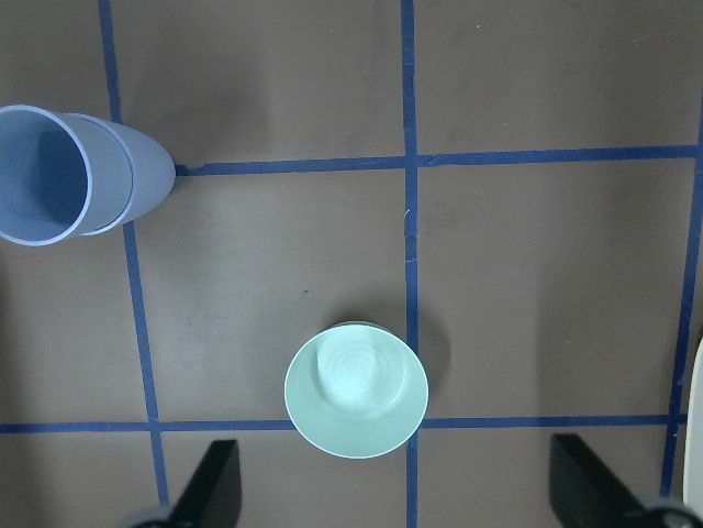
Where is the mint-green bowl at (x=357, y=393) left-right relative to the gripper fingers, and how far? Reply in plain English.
The lateral move that lines the hand up with the mint-green bowl is 9 mm left.

